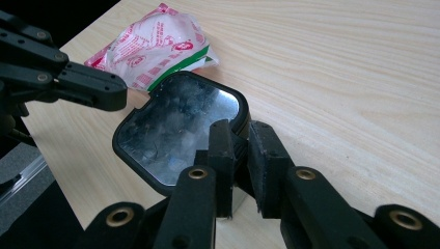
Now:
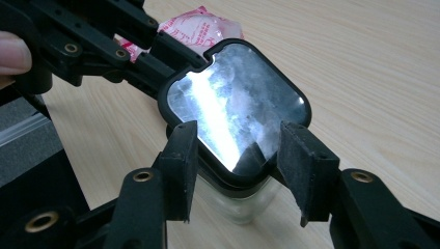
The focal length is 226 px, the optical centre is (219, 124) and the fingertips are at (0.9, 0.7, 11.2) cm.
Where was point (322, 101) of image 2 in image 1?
[294, 73]
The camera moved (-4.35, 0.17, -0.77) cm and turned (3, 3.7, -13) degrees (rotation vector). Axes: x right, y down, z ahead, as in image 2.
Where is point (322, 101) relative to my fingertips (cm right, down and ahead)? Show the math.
Match in image 1: (294, 73)
Lens distortion: small
With the camera's turn undone = (294, 73) rotated by (-3, -3.7, 13) degrees = (286, 102)
Shift in x = 286 - 322 = -36 px
Pixels from centre = 286 - 219 = 67 px
Depth = (focal length * move right - pixels from centre * move ahead) / shift = (226 * (-4.35) - 67 * (-0.77)) / (-36) = (-983.1 - (-51.59)) / (-36) = -931.51 / (-36) = 25.9 cm
Right of the camera = (x - centre x) * depth / focal length = (322 - 219) * 25.9 / 226 = 11.8 cm
Down from the camera = (y - centre y) * depth / focal length = (101 - 124) * 25.9 / 226 = -2.6 cm
From the fingertips = (right, down, depth) - fingertips = (11.8, -2.6, 25.9) - (0.9, 0.7, 11.2) = (10.9, -3.3, 14.7) cm
If I closed now, would that point be between the fingertips? no
